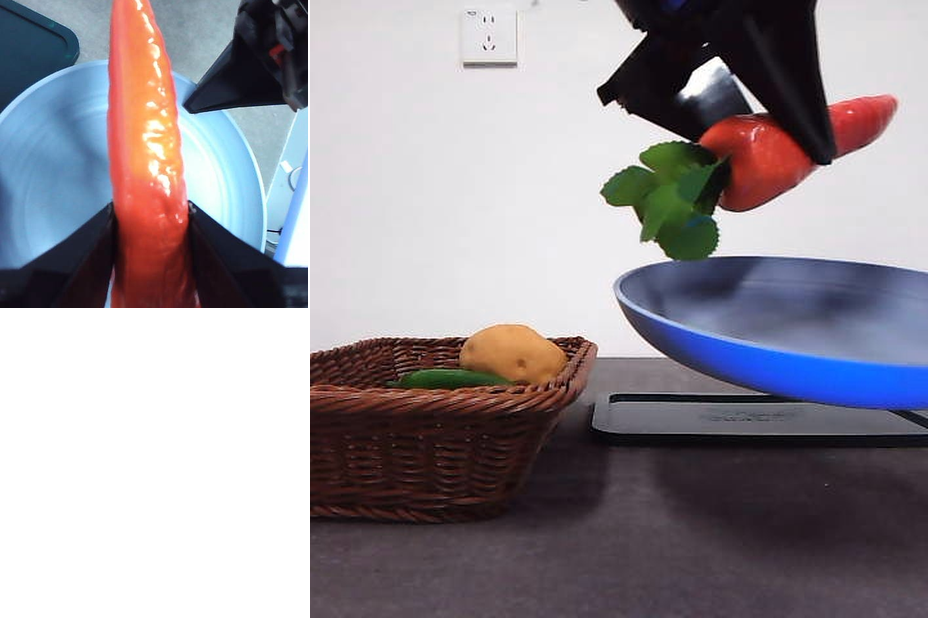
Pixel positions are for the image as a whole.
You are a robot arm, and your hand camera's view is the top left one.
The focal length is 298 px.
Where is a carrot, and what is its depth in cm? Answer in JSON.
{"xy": [147, 157], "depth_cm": 11.0}
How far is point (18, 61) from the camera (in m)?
0.32
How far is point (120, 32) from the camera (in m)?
0.12
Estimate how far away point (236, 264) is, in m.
0.08
